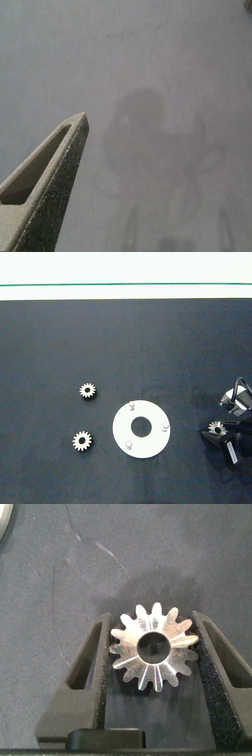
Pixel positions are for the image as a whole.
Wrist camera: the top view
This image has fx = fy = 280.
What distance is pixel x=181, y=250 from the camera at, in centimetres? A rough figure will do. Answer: 31 centimetres.
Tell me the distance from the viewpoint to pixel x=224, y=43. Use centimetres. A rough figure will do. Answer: 39 centimetres.
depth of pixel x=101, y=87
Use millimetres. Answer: 398 millimetres.
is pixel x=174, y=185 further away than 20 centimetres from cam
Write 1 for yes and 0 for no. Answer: 1
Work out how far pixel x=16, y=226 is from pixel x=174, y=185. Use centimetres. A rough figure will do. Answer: 28 centimetres.
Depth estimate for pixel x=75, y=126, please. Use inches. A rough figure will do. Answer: 4 inches.
